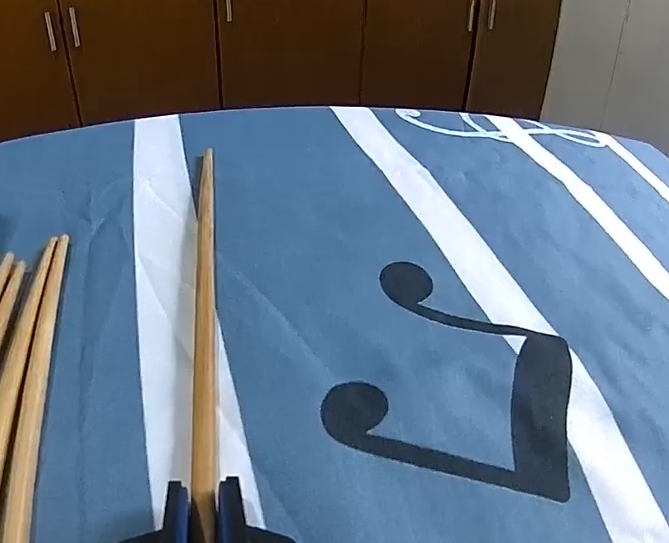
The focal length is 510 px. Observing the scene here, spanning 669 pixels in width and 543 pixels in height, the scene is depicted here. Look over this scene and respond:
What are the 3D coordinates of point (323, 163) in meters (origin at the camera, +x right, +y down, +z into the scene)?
(-0.004, -0.060, 0.281)

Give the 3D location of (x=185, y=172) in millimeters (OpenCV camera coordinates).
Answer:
(-75, -54, 258)

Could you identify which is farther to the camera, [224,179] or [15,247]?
[224,179]

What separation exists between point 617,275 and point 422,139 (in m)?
0.15

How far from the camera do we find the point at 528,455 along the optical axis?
0.15 meters

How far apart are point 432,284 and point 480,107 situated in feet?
5.40

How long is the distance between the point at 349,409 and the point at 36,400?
0.10 meters

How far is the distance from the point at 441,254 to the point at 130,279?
0.437 ft

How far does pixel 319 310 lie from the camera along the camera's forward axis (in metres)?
0.19

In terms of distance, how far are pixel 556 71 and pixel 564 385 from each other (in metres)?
1.83

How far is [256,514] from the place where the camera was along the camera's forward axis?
120 millimetres

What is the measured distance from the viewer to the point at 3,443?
11.7 cm

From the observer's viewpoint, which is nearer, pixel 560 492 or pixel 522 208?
pixel 560 492

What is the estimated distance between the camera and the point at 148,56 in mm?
1182

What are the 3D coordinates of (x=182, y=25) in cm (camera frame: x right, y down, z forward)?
(-34.2, -64.9, 116.7)

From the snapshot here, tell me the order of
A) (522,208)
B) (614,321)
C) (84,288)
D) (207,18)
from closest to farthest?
(84,288) < (614,321) < (522,208) < (207,18)

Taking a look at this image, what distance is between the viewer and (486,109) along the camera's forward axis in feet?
5.52

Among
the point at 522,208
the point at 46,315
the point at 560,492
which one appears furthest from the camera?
the point at 522,208

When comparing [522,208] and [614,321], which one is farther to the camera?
[522,208]

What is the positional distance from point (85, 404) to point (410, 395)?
0.10m

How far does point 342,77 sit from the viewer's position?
4.715ft

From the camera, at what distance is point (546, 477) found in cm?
14.3

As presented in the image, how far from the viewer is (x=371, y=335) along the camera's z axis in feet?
0.59
